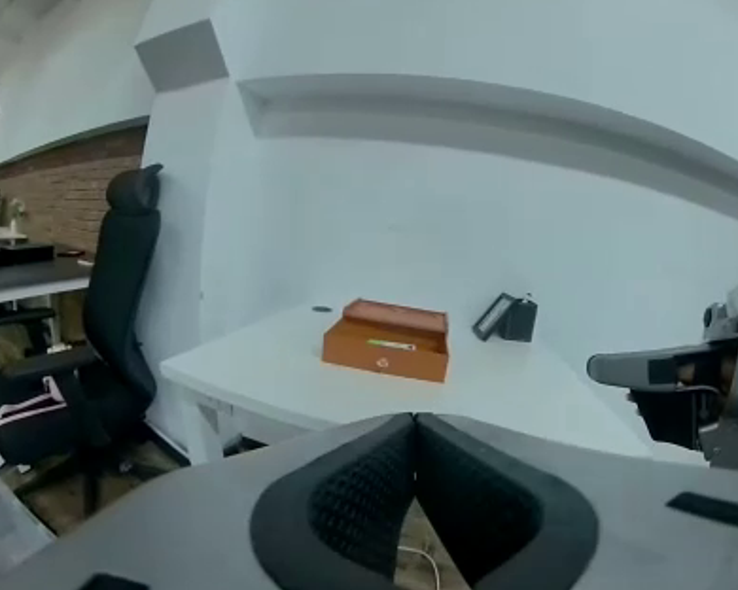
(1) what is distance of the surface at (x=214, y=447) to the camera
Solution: around 0.573 meters
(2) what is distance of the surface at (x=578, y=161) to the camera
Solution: around 0.767 meters
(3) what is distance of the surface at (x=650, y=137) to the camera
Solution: around 0.619 meters
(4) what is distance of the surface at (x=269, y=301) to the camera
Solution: around 1.134 meters
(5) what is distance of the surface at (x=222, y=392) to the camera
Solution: around 0.442 meters
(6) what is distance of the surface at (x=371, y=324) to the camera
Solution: around 0.692 meters
